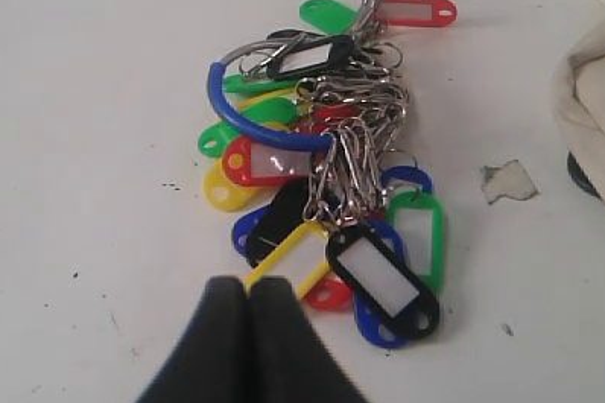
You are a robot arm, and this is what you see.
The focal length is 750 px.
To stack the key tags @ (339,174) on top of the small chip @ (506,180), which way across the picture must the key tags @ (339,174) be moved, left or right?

right

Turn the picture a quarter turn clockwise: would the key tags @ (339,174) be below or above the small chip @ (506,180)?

above

